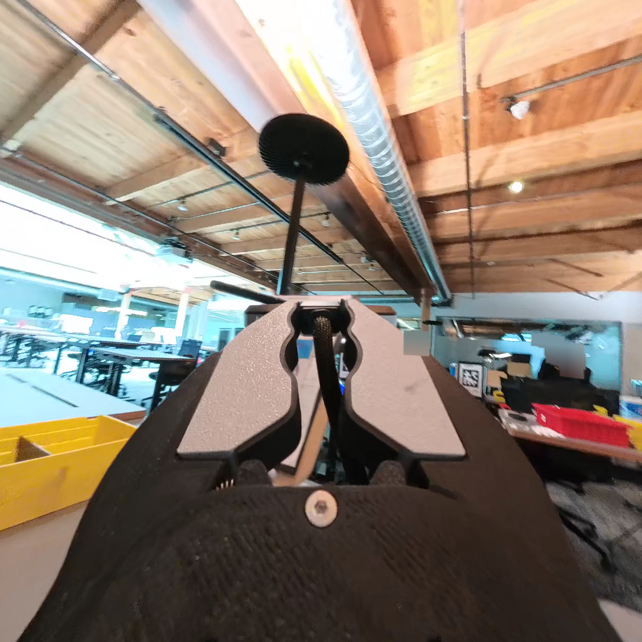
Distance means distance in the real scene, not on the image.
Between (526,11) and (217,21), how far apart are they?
1.973 meters

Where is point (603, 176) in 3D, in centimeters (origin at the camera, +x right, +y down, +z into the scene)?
(329.7, -169.2, 314.5)

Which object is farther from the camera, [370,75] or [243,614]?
[370,75]

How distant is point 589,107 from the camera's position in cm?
239.5

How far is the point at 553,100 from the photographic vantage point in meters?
2.364

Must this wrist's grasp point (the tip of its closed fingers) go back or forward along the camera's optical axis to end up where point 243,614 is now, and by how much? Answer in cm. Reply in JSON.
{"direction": "back", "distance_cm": 10.6}

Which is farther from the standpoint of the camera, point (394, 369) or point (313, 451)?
point (313, 451)

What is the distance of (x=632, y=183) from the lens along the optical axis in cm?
319.5

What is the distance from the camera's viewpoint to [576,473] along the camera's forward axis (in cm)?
160.9

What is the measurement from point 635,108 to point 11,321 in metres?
8.396

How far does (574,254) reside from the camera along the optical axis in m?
4.335

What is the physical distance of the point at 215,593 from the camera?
41 mm

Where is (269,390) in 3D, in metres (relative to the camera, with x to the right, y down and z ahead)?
(-0.015, 0.020, 0.079)

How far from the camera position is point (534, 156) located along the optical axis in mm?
2701

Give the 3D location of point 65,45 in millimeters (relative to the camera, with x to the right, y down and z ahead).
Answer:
(-2250, -2427, 2374)

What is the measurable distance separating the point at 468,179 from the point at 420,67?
1046mm

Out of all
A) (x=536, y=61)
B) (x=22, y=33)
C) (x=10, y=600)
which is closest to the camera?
(x=10, y=600)

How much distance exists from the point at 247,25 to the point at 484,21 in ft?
5.351

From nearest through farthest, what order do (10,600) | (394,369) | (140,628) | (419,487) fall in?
(140,628), (419,487), (394,369), (10,600)

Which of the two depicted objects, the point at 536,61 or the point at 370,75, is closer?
the point at 370,75

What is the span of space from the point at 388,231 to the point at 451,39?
2.091 meters

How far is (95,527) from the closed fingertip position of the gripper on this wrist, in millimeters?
113

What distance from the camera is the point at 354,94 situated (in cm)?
166.2

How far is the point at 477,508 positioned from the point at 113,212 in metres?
6.423

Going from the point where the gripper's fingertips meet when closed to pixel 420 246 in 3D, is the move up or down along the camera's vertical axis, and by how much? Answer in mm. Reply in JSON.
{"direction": "up", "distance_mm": 1045}

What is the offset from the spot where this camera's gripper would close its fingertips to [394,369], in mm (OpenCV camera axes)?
(23, 24, -58)

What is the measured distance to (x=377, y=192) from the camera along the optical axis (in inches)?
120.61
